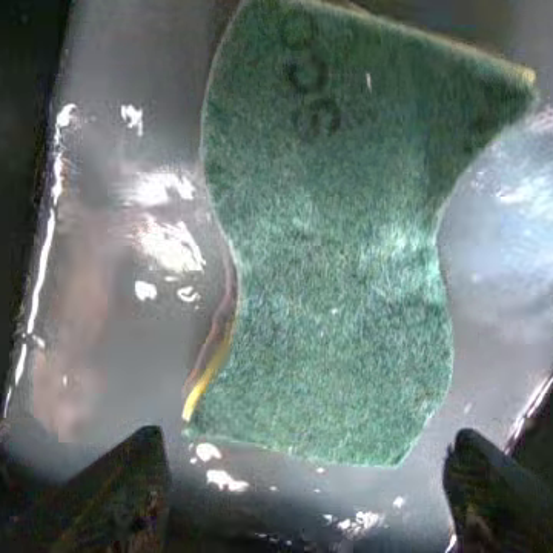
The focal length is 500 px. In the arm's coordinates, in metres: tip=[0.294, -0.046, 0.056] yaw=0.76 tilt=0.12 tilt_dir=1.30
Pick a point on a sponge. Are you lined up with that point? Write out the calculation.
Sponge: pixel (335, 231)
Where the gripper would land: (288, 339)
Error right in the image: about 0.011 m
Error up in the image: about 0.031 m
Image right, in the arm's axes = (cos(yaw), sin(yaw)) = (cos(0.76), sin(0.76)) = (0.725, 0.689)
Image up, in the arm's axes = (-sin(yaw), cos(yaw)) = (-0.689, 0.725)
Move = error right * image right + error up * image up = 0.011 * (0.725, 0.689) + 0.031 * (-0.689, 0.725) = (-0.013, 0.030) m
Goal = tip + move = (0.294, -0.046) + (-0.013, 0.030) = (0.281, -0.016) m
Length of the move = sqrt((-0.013)^2 + 0.030^2) = 0.033 m
Lined up (within 0.02 m)? 0.033 >= 0.02, so no
